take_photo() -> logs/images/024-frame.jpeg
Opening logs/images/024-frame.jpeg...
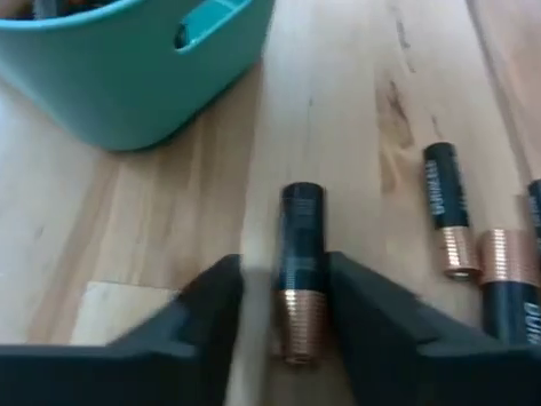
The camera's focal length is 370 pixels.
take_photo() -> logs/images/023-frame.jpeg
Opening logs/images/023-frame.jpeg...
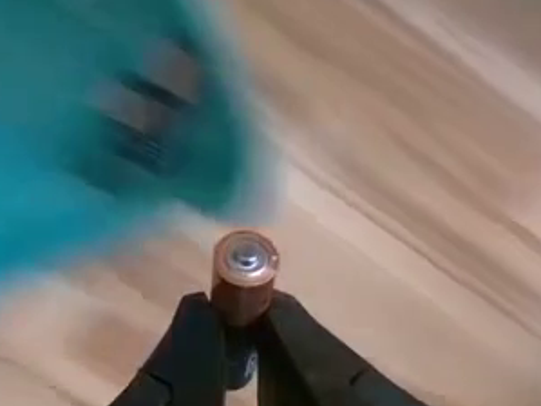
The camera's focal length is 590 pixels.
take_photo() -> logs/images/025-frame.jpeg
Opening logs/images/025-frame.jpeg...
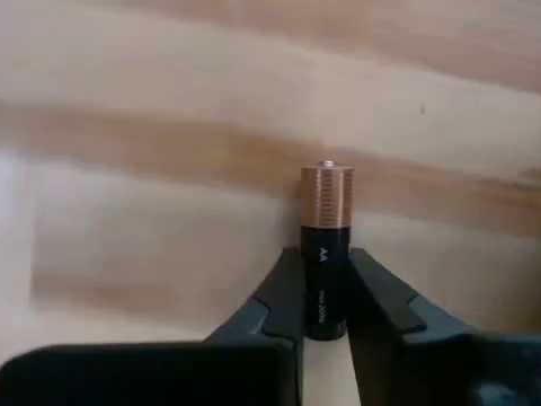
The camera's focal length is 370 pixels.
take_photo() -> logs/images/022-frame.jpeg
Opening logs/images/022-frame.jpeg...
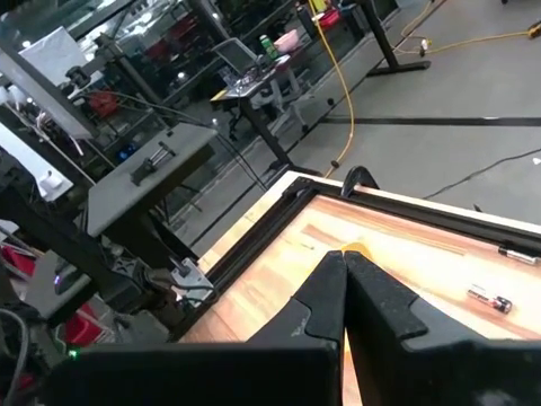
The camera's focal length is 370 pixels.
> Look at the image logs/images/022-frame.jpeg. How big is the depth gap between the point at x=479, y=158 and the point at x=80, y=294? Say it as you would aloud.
Eighty centimetres.
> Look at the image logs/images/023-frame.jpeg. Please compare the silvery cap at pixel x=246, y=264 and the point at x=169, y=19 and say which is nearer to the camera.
The silvery cap at pixel x=246, y=264.
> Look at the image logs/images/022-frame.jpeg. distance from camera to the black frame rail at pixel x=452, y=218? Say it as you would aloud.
Forty-nine centimetres.
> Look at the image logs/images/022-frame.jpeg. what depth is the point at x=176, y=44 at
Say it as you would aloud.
Three hundred fifty-nine centimetres.
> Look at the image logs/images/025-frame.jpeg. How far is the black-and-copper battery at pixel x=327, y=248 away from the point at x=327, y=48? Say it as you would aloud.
Six centimetres.
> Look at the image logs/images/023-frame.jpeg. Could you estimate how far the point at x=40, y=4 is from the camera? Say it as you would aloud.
Twenty-one centimetres.
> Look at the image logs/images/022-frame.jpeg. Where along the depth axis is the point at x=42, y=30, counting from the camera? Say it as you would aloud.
Three hundred thirty-three centimetres.
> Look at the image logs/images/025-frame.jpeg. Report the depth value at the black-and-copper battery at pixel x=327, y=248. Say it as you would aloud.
Ten centimetres.
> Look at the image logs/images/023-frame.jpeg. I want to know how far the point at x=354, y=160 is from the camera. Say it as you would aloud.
Twenty-three centimetres.
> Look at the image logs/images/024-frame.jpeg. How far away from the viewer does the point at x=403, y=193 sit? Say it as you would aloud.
Ten centimetres.
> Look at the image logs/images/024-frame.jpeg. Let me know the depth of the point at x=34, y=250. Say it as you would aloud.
Eight centimetres.
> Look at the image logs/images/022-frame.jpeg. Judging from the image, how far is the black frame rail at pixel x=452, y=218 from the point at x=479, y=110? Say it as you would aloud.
Two hundred eight centimetres.
